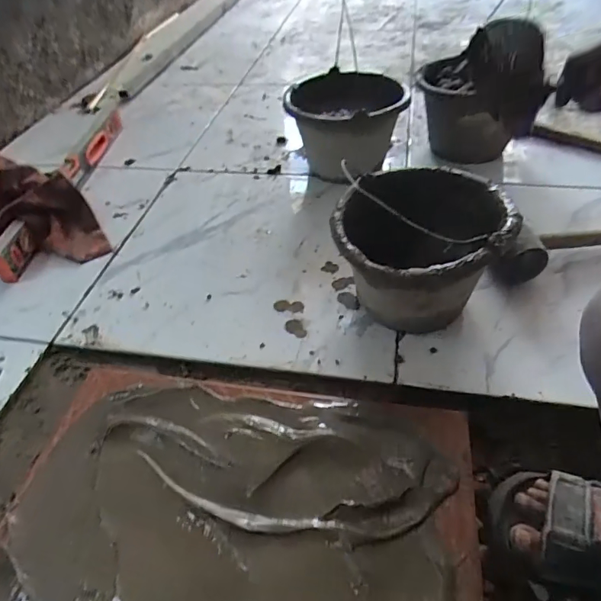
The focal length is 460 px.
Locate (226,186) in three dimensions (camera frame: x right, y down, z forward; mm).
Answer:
(-155, -240, 961)

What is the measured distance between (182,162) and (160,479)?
0.756 metres

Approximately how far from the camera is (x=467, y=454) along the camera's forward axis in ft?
1.701

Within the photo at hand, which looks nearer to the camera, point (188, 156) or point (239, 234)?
point (239, 234)

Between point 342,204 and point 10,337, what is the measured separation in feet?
1.750

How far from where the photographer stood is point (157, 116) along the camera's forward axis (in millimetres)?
1197

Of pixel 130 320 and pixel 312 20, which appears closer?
pixel 130 320

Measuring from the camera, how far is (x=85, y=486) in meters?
0.509

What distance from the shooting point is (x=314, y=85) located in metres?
1.005

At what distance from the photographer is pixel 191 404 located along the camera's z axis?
1.899 ft

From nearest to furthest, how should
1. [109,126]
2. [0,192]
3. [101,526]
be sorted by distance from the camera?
[101,526] < [0,192] < [109,126]

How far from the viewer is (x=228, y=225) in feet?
2.871

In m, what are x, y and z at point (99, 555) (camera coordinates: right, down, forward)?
(-0.202, 0.256, 0.459)

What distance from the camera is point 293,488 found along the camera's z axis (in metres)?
0.496

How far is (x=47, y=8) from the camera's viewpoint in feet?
4.198

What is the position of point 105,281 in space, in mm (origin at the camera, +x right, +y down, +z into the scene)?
(-330, -33, 773)

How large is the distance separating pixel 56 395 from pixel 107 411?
101mm

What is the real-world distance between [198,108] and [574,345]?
3.553ft

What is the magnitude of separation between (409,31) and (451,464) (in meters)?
1.596

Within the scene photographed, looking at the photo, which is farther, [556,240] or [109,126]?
[109,126]

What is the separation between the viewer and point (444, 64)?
954mm

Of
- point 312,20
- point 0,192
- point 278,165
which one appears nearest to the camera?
point 0,192

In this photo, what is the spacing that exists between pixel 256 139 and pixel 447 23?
1.124 meters
